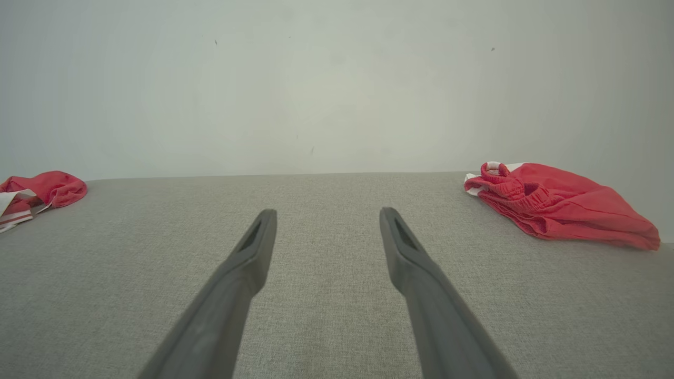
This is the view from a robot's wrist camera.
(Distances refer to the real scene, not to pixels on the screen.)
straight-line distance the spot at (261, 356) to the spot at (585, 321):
25.4 cm
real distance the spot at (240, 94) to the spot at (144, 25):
24.6 cm
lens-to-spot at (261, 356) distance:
18.9 cm
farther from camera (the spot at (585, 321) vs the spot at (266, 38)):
the spot at (266, 38)
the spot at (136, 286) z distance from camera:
24.7 cm
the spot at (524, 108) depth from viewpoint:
54.7 cm
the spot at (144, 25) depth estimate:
53.8 cm
